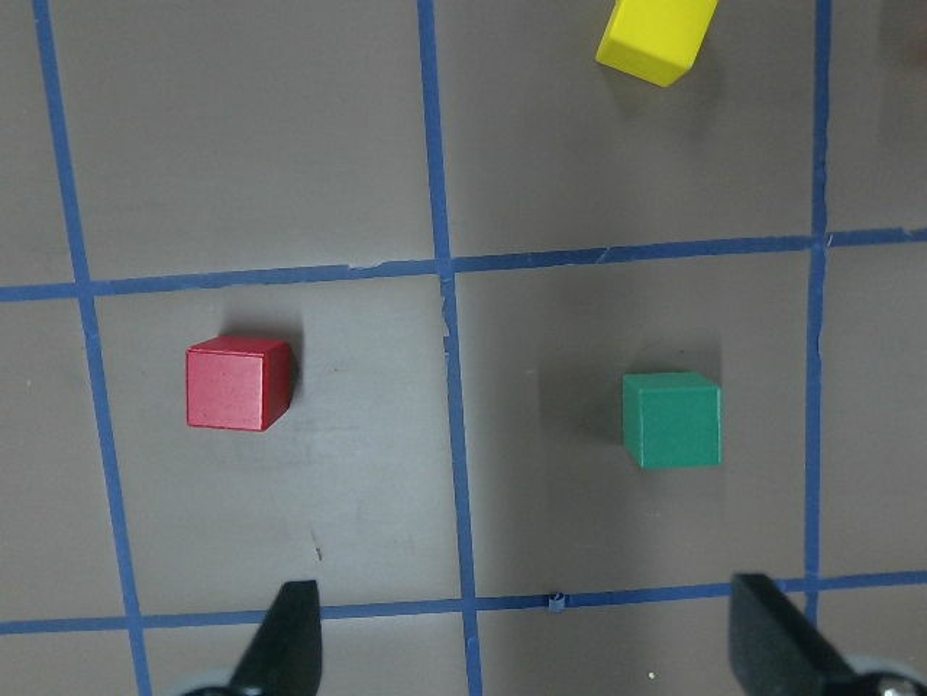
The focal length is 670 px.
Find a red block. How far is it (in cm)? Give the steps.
Location: (239, 377)
Edges: (187, 383), (291, 383)
Size in pixels = 291 - 187 = 104 px
Real size ≈ 6.6 cm
Depth = focal length · real size / size in pixels = 670 · 6.6 / 104 = 42.5 cm
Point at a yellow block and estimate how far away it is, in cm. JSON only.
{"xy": [652, 42], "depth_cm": 37.0}
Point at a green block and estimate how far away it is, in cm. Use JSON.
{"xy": [671, 406], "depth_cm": 40.3}
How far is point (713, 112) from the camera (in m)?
0.423
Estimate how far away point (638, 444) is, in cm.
41.4
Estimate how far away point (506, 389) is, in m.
0.453
